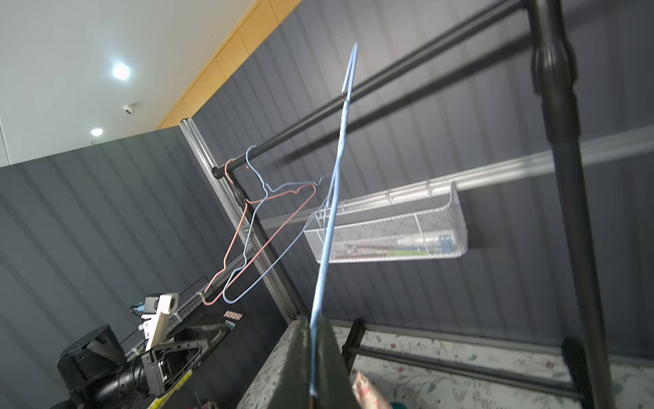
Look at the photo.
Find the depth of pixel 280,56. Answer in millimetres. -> 598 mm
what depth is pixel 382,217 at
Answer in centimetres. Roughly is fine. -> 62 cm
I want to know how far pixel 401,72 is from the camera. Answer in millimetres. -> 307 mm
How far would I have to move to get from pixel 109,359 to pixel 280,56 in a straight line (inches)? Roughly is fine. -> 27 in
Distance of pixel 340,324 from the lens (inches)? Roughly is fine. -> 36 in
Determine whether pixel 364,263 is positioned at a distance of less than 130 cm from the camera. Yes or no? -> Yes
